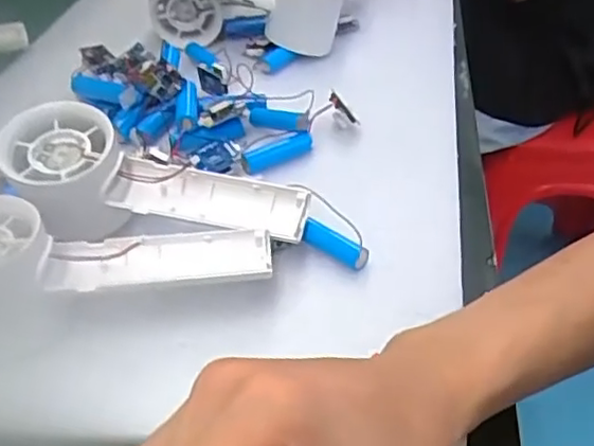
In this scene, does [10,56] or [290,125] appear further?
[10,56]

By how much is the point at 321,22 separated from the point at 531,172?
1.944 feet

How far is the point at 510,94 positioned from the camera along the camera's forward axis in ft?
3.23

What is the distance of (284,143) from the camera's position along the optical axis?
45.9 cm

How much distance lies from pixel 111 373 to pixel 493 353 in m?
0.20

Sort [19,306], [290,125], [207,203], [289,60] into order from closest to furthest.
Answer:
[19,306] < [207,203] < [290,125] < [289,60]

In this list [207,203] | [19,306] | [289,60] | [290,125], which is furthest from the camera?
[289,60]

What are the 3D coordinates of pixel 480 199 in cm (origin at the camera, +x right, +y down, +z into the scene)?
(12.2, -1.6, 42.8)

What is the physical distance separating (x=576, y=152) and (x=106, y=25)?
2.341 feet

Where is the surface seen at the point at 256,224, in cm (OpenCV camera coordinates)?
(-2.2, 0.1, 41.2)

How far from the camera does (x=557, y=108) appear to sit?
1.01 m

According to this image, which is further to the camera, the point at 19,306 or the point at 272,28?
the point at 272,28

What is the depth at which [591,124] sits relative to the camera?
1.01 meters

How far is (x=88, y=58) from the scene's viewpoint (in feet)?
1.84

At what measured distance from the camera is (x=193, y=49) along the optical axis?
22.89 inches

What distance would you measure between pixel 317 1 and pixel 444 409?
407mm

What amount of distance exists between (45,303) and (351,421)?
0.641 ft

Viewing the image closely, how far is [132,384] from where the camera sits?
350 millimetres

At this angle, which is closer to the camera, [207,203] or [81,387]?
[81,387]

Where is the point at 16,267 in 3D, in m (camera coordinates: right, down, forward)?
(-0.123, 0.020, 0.328)

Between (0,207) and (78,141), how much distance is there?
0.182ft

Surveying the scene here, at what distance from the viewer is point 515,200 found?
3.492 ft

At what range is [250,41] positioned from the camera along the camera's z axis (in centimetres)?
58.8
